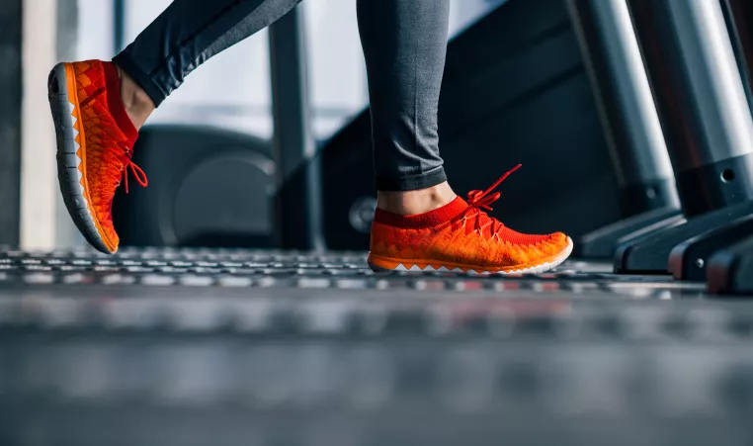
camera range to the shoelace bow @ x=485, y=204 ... 1.54m
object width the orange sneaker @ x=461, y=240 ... 0.11m
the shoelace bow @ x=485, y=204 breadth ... 0.06m
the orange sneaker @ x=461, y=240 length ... 0.26m
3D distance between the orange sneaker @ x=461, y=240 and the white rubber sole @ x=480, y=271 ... 0.05m
